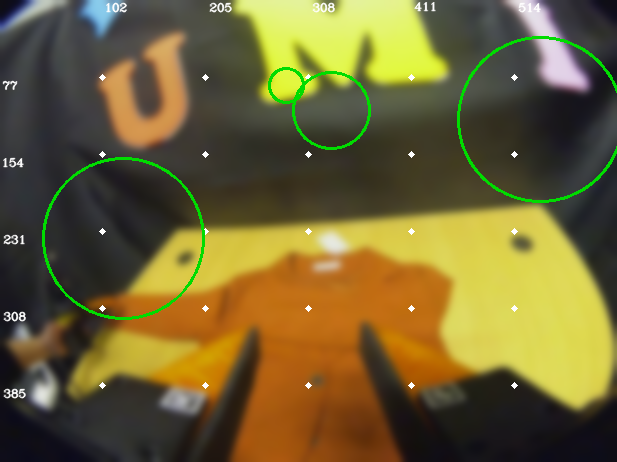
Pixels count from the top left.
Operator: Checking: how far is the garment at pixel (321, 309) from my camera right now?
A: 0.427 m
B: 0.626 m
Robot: A
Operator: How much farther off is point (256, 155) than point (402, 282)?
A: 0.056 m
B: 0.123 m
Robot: B
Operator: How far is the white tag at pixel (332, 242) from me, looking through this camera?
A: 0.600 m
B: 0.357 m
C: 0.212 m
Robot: A
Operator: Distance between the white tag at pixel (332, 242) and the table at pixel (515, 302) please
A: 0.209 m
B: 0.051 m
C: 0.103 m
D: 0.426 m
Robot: D
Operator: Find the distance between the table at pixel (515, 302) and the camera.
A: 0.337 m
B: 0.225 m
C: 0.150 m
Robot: A
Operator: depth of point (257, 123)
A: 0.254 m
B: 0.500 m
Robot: B
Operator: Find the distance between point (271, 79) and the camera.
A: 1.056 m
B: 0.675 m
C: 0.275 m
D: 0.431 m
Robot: D
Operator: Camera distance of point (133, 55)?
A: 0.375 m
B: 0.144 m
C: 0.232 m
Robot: A
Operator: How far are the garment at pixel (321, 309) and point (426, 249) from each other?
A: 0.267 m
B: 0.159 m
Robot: A
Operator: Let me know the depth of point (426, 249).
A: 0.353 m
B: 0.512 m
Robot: B
